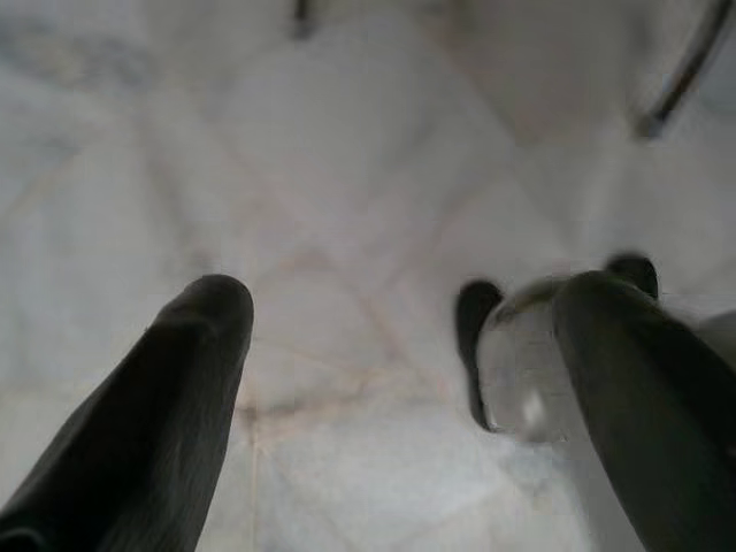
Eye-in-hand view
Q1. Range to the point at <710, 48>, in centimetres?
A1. The point at <710, 48> is at a depth of 44.8 centimetres.

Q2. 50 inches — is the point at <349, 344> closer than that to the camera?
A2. Yes

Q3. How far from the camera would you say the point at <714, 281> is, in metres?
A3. Relative to the camera, the point at <714, 281> sits at a depth of 0.539 metres.

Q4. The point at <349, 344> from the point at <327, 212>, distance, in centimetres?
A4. Going straight from the point at <349, 344> to the point at <327, 212> covers 16.2 centimetres.

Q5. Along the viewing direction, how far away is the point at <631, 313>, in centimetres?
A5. Along the camera's viewing axis, the point at <631, 313> is 8.0 centimetres out.

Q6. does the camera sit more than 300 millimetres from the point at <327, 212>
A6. Yes

